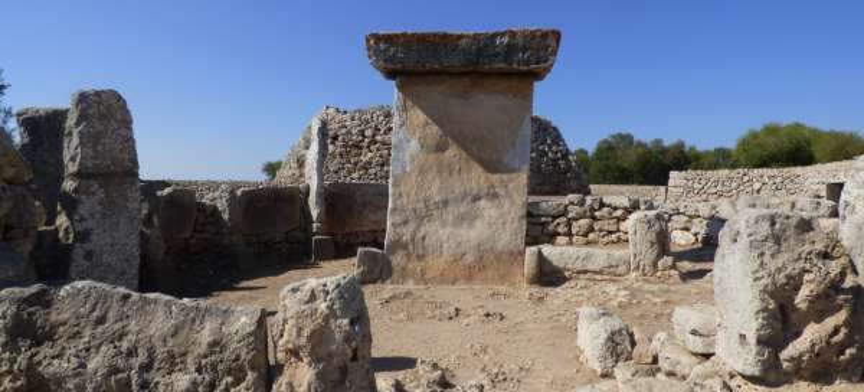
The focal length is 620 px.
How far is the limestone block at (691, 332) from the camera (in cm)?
391.4
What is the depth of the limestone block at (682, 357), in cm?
390.0
